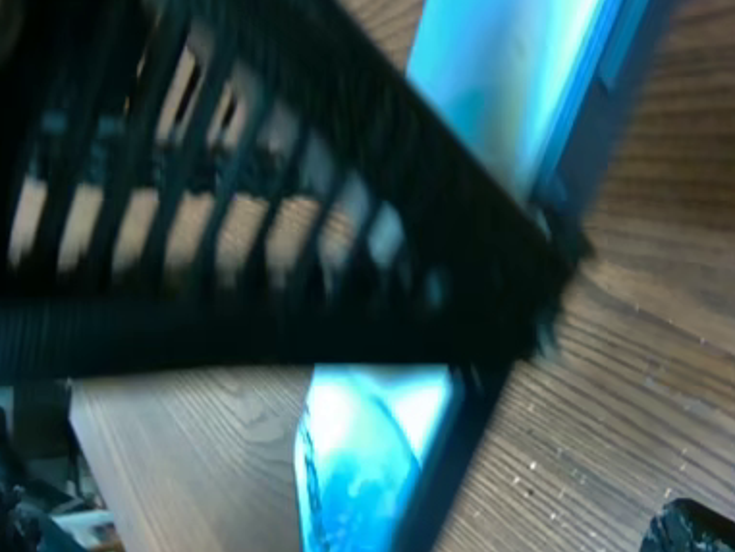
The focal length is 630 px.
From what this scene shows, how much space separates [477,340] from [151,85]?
0.04 m

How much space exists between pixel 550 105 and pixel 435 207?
0.062ft

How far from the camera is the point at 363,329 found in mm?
69

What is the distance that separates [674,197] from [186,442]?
0.44 metres

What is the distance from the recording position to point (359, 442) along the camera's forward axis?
0.312ft

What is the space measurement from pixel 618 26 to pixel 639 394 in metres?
0.17

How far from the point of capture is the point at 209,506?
1.583 feet

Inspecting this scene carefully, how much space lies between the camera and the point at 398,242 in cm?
6.7

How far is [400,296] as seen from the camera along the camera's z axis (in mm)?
69

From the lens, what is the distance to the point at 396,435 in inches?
3.40

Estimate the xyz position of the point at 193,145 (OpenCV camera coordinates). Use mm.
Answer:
(-18, -13, 64)

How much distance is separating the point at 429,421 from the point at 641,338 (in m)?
0.16

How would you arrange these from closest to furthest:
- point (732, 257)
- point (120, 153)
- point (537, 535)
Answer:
point (120, 153) → point (732, 257) → point (537, 535)

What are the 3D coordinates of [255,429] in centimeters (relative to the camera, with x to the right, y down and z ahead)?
(-7.8, 10.6, 42.9)

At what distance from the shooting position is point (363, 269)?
69 millimetres

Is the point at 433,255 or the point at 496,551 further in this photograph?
the point at 496,551

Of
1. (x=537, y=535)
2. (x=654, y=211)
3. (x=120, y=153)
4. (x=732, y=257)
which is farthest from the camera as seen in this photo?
(x=537, y=535)

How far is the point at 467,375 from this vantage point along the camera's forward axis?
0.07 m

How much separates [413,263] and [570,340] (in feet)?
0.60

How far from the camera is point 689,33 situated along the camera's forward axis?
8.19 inches

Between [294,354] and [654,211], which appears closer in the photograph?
[294,354]

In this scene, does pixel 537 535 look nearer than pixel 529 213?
No

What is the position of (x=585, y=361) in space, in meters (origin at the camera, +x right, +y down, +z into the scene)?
(0.080, 0.032, 0.229)
